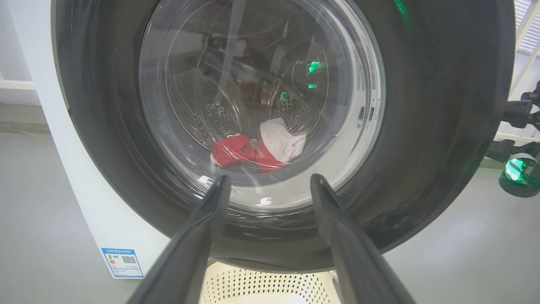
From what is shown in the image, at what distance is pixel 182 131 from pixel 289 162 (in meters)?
0.198

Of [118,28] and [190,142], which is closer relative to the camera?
[118,28]

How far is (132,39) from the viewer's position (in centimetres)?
25.3

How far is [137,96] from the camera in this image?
29.3cm

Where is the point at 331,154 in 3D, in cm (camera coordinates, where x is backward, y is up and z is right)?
(-37.1, 1.6, 11.0)

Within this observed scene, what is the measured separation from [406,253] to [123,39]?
2.959 feet

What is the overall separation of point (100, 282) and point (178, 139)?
45.4 centimetres

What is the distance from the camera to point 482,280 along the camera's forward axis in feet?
1.972

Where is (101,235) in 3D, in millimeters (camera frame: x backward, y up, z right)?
(-406, -148, -345)

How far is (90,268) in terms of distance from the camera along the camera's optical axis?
1.699 feet

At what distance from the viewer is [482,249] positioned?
0.719m

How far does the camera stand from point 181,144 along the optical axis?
13.90 inches

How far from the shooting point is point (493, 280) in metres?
0.603

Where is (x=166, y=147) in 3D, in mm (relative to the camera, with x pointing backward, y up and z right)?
(-340, 27, -174)

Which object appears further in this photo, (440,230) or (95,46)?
(440,230)

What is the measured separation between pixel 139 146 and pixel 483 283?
0.986 meters

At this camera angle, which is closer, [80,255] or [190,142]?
[190,142]

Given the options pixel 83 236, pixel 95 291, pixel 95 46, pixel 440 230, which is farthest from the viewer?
pixel 440 230

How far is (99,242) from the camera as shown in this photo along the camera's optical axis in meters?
0.415

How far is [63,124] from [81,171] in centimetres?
8.1

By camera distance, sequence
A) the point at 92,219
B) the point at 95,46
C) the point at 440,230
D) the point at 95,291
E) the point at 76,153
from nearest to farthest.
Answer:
the point at 95,46 → the point at 76,153 → the point at 92,219 → the point at 95,291 → the point at 440,230

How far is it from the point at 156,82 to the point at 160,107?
0.124 ft

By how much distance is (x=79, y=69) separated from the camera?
0.232 meters
